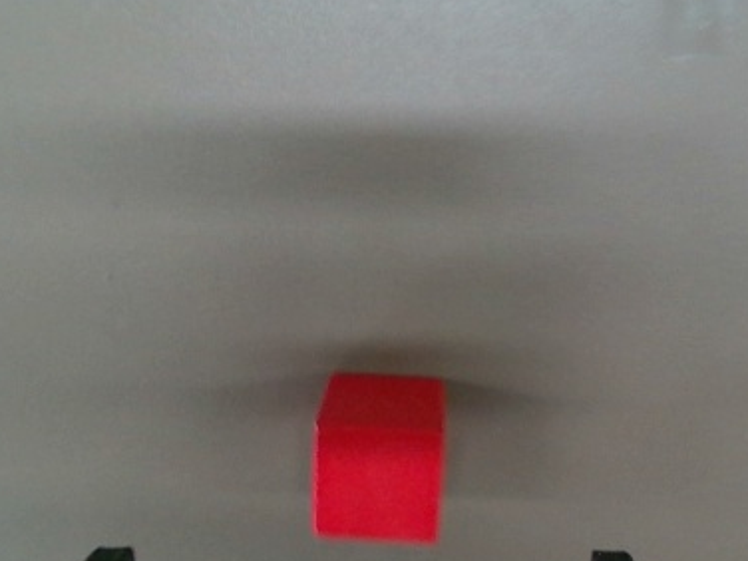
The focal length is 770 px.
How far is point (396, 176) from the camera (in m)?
0.306
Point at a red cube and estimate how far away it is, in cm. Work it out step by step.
Position in the image: (380, 484)
Edge pixels: (373, 542), (384, 375)
Span in the image = sqrt((384 - 373)^2 + (542 - 375)^2) = 167 px
True span ≈ 6.7 cm
Distance from the camera = focal length * true span / span in the image = 770 * 6.7 / 167 = 30.9 cm
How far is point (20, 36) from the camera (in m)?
0.293
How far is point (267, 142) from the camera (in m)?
0.303
